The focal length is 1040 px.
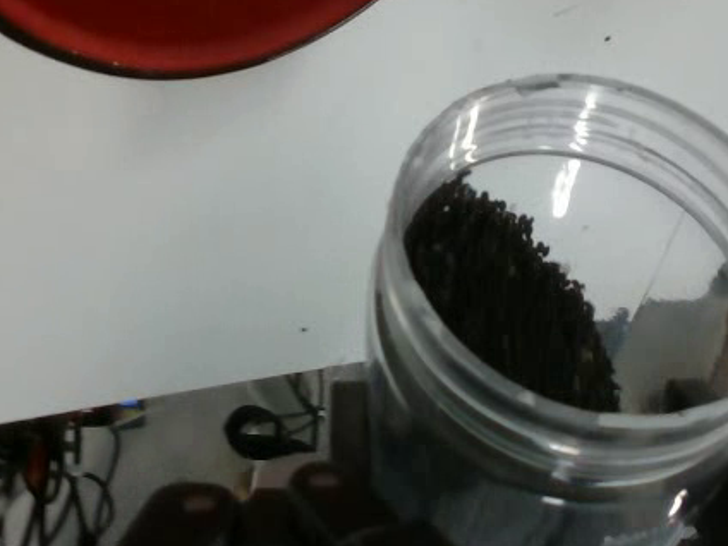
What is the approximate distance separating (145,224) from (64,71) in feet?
0.253

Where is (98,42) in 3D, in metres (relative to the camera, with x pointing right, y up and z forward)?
(-0.055, 0.048, 0.219)

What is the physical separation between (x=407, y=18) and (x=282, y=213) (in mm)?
90

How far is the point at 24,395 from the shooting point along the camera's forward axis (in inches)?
15.34

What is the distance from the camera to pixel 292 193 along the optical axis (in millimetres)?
404

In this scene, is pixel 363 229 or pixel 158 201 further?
pixel 363 229

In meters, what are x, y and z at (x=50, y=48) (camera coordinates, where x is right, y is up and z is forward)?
(-0.063, 0.045, 0.212)

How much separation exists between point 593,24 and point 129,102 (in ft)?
0.728

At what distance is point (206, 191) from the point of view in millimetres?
373

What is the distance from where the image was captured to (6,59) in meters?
0.285

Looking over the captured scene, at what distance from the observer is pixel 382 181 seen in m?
0.437

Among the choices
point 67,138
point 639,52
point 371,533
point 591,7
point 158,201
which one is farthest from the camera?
point 639,52

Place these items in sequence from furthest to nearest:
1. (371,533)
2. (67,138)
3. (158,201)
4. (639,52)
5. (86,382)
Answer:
(639,52), (86,382), (158,201), (67,138), (371,533)

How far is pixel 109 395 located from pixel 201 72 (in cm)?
21.5

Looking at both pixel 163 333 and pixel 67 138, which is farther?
pixel 163 333

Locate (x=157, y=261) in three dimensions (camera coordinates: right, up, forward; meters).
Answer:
(-0.076, 0.004, 0.383)

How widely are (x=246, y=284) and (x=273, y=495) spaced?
0.285 meters

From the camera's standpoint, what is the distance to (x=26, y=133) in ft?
1.005

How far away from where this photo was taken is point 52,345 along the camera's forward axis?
1.247ft

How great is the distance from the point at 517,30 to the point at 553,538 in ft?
0.974

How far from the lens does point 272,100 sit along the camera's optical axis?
360 millimetres

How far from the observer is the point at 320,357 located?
51.1cm

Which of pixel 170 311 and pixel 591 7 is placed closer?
pixel 170 311
